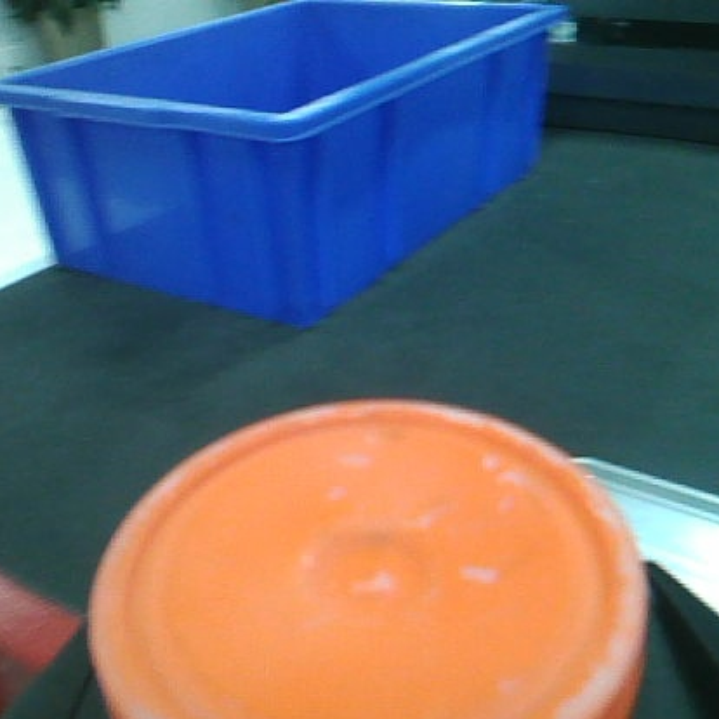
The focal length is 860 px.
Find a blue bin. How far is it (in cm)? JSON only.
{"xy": [249, 164], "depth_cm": 63.6}
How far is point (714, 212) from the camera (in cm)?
83.9
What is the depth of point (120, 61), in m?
0.861
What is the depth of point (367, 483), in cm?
9.2
